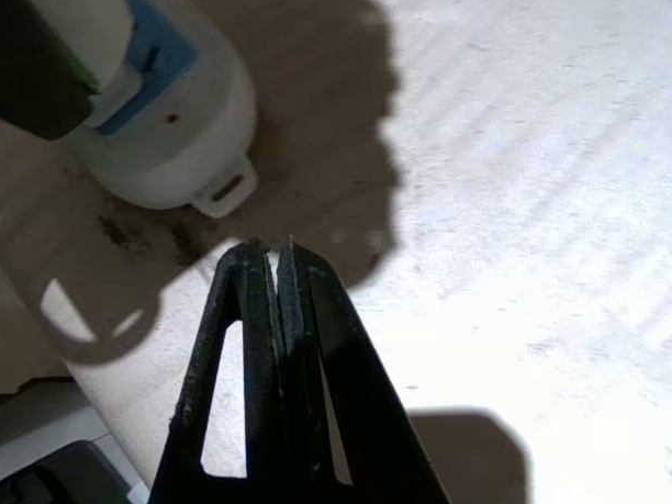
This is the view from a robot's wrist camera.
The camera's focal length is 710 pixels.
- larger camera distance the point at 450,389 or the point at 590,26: the point at 590,26
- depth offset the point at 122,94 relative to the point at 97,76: 28 mm
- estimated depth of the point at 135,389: 206 mm
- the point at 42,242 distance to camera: 227 mm
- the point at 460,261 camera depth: 212 mm
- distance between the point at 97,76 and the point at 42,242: 92 mm
